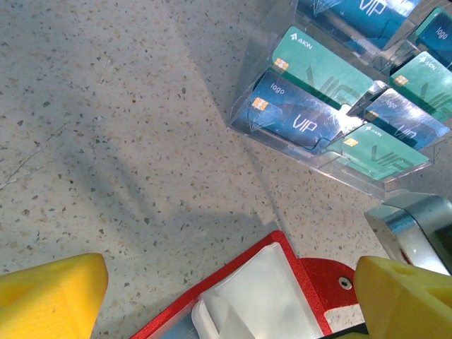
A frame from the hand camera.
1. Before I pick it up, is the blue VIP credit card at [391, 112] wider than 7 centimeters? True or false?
false
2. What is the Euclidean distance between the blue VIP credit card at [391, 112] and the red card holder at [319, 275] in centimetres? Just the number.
15.3
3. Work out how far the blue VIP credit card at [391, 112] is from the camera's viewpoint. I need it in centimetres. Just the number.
23.7
